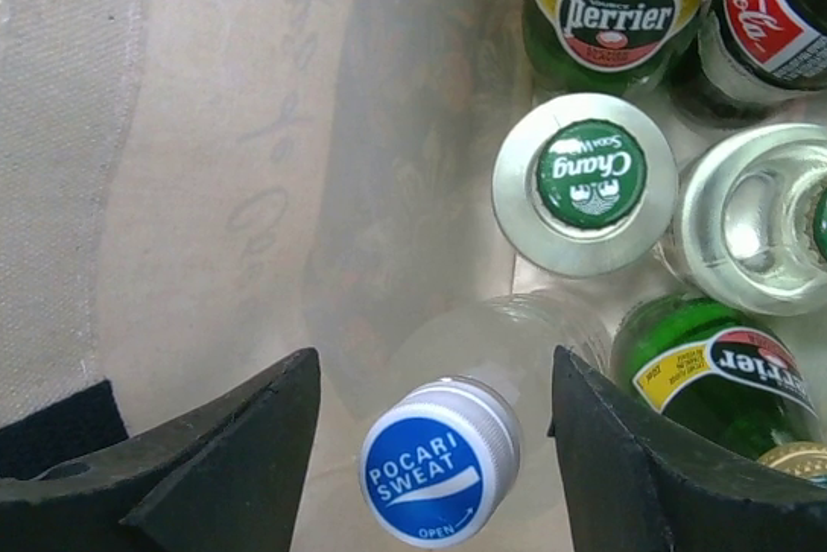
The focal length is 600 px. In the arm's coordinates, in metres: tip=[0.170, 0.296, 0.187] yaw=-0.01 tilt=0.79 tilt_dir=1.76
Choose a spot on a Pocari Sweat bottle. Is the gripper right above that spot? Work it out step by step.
Pocari Sweat bottle: at (444, 455)
Spot straight below the gripper: (432, 365)
Error right in the image ≈ 0.010 m
Error up in the image ≈ -0.011 m
Image right, in the arm's axes = (cos(yaw), sin(yaw)) = (cos(-0.01), sin(-0.01)) = (1.000, -0.010)
Image up, in the arm's axes = (-sin(yaw), cos(yaw)) = (0.010, 1.000)
Move = error right × image right + error up × image up = 0.010 × (1.000, -0.010) + (-0.011) × (0.010, 1.000) = (0.010, -0.011) m
New position = tip + move = (0.170, 0.296) + (0.010, -0.011) = (0.180, 0.285) m
Distance to move = √(0.010² + (-0.011)²) = 0.015 m
Lined up (within 0.02 m)? 0.015 < 0.02, so yes
